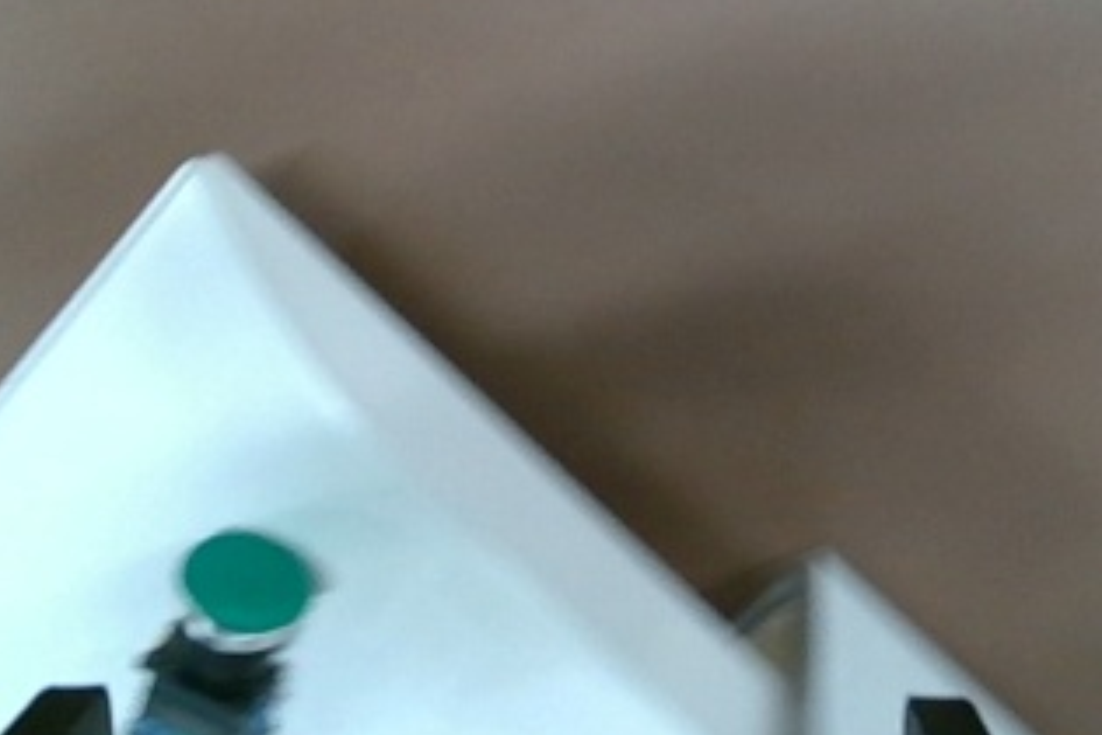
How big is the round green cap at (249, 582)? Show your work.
True size: about 3.6 cm
Endpoints: (206, 539), (292, 625)
Size in the image = sqrt((292 - 206)^2 + (625 - 539)^2) = 122 px
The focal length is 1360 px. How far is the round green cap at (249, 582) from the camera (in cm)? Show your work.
Distance = focal length * true size / size in the image = 1360 * 3.6 / 122 = 40.1 cm
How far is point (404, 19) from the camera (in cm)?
43.1
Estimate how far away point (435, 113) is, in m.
0.438
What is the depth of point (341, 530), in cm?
39.7
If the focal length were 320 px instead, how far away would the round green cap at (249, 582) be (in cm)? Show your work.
Distance = focal length * true size / size in the image = 320 * 3.6 / 122 = 9.4 cm
